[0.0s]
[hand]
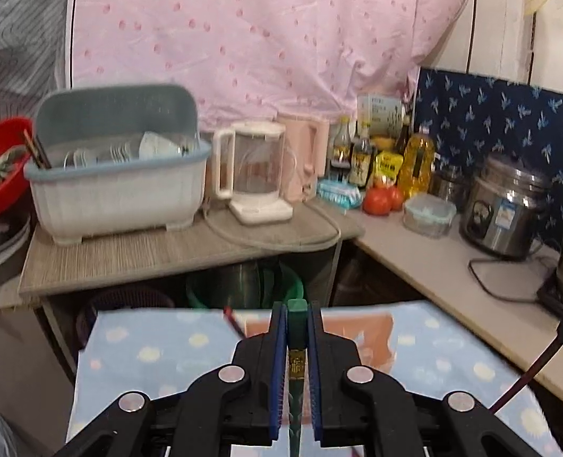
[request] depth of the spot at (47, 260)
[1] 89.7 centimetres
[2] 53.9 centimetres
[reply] 2
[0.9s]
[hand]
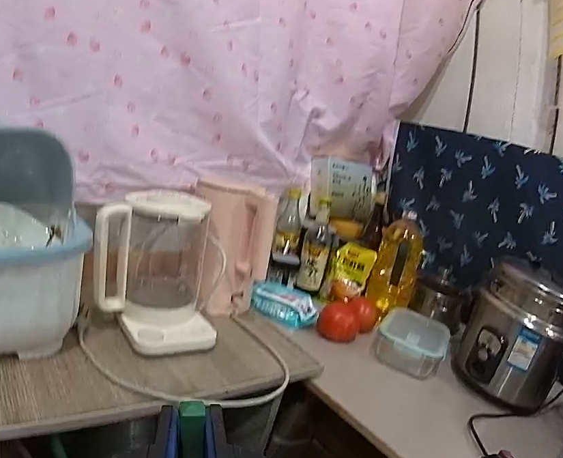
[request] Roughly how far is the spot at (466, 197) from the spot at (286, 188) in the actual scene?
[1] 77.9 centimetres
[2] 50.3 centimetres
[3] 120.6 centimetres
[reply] 2
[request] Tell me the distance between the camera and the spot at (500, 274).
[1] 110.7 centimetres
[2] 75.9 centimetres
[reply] 2
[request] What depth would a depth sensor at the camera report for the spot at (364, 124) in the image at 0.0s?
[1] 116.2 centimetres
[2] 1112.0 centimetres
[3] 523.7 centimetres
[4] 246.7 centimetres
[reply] 1
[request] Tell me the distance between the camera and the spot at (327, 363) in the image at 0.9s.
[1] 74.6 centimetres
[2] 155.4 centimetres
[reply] 1
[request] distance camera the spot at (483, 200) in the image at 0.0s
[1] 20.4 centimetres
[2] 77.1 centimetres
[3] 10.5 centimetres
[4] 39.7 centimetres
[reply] 2
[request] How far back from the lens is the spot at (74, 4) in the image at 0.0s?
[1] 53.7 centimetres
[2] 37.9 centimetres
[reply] 1
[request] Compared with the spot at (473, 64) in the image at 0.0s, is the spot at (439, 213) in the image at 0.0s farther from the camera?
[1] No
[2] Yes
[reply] 1
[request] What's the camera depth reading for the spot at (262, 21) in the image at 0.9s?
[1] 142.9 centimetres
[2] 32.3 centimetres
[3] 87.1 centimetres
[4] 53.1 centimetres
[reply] 3
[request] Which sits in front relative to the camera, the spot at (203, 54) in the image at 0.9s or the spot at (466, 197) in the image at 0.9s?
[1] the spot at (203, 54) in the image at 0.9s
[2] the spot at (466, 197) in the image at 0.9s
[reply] 1
